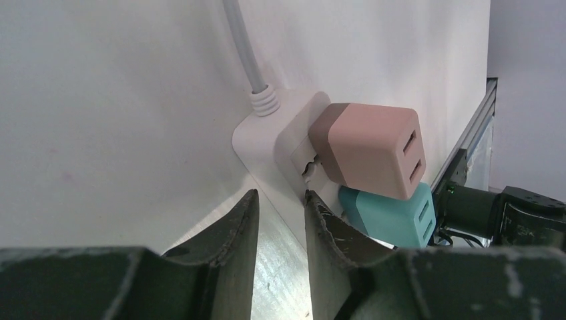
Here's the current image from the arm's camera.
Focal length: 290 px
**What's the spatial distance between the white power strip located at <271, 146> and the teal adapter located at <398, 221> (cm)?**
7.9 centimeters

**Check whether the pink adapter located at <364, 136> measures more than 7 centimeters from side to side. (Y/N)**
N

